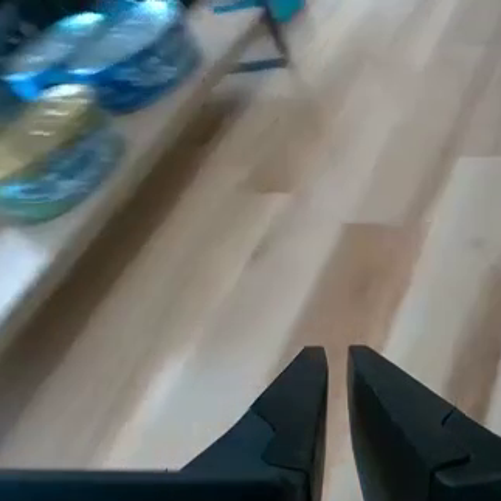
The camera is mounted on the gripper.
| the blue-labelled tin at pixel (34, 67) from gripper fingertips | 14 inches |
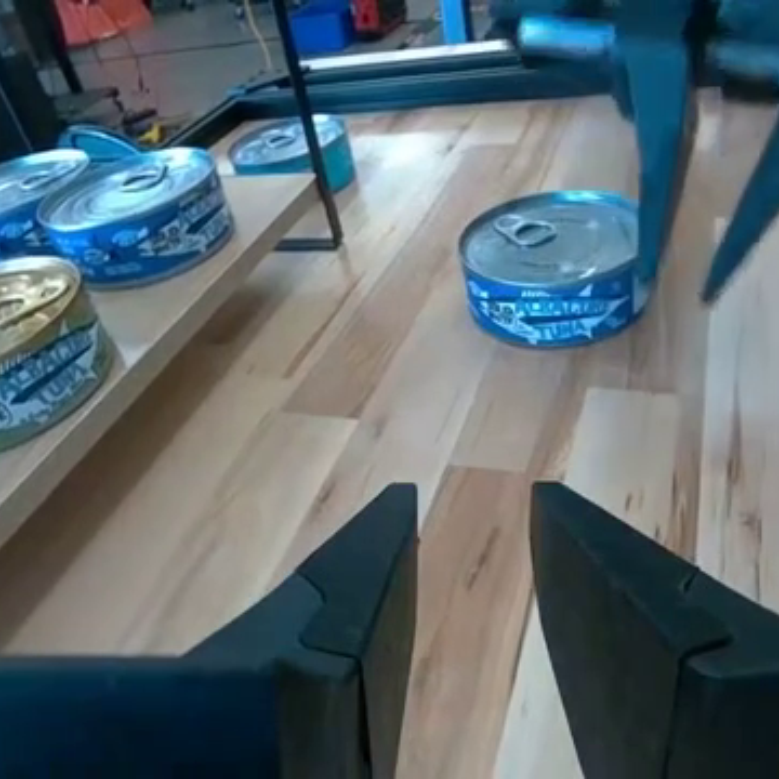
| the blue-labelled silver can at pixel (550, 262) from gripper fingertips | 8 inches |
